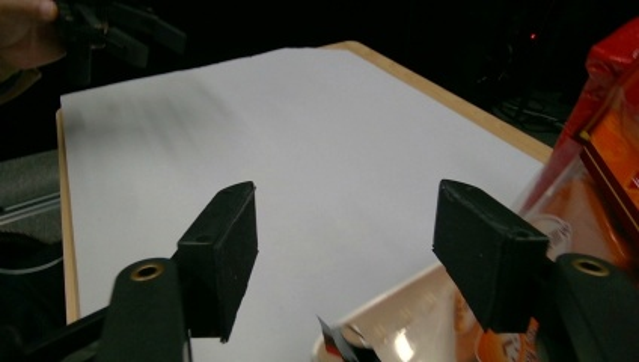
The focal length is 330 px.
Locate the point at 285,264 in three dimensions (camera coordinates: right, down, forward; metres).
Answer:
(-0.030, 0.076, 0.296)

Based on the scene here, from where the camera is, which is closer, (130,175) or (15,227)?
(130,175)

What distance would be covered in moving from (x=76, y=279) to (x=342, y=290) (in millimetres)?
239

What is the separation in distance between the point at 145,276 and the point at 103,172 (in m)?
0.396

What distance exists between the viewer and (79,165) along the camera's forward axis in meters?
0.396

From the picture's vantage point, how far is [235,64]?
1.985 ft

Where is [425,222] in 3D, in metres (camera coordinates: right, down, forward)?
(0.110, 0.043, 0.336)

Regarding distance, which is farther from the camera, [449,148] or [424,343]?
[449,148]

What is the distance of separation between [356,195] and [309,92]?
0.781 feet

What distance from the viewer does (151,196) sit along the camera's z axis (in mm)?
357

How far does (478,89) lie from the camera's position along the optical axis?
1.758 m

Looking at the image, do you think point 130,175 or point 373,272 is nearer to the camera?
point 373,272

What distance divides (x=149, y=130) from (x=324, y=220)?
287mm

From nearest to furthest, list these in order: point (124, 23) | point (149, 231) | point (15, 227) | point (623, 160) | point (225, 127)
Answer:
point (623, 160) < point (149, 231) < point (124, 23) < point (225, 127) < point (15, 227)

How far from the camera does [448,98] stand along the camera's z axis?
0.543 m

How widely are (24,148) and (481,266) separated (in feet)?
5.711

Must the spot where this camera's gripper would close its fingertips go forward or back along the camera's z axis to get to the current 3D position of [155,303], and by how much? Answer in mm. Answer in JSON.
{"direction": "back", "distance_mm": 58}

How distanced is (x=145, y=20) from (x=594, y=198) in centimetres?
44.5

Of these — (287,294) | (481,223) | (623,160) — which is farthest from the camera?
(287,294)

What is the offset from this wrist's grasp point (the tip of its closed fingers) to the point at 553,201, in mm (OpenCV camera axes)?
(116, 4, 61)

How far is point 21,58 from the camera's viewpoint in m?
0.355

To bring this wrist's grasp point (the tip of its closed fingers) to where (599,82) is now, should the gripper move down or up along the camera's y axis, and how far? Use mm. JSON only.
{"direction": "up", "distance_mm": 63}

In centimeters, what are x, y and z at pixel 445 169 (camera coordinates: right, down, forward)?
(15.3, -1.4, 39.7)

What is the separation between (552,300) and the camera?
0.204ft

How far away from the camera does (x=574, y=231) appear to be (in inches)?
6.10

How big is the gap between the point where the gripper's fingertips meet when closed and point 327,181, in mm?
267

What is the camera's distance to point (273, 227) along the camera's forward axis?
32.8cm
